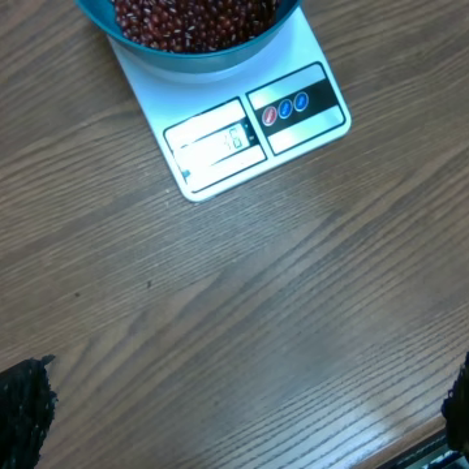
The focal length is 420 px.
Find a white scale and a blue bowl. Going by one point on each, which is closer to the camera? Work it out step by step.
White scale: at (239, 117), depth ~ 33.9 cm
Blue bowl: at (219, 60), depth ~ 27.6 cm
Depths: 27.6 < 33.9
Closer to the camera: blue bowl
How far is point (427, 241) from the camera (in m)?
0.362
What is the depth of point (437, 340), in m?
0.357
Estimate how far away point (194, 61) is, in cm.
26.9
